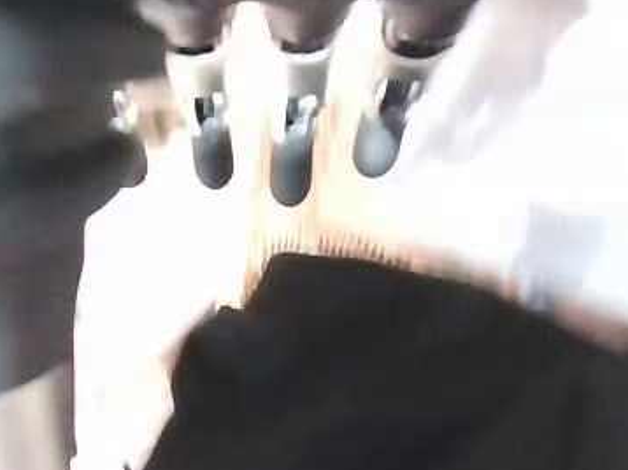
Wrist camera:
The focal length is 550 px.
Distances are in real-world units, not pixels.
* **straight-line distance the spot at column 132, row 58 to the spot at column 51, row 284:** 0.026 metres
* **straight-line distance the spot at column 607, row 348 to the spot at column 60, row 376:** 0.217 metres
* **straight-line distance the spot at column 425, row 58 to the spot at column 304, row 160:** 0.041 metres
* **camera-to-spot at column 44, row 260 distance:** 0.057 metres
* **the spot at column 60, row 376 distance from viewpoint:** 0.067 metres
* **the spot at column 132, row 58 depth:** 0.059 metres
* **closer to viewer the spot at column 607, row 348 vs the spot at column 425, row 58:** The spot at column 425, row 58
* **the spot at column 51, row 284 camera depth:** 0.060 metres
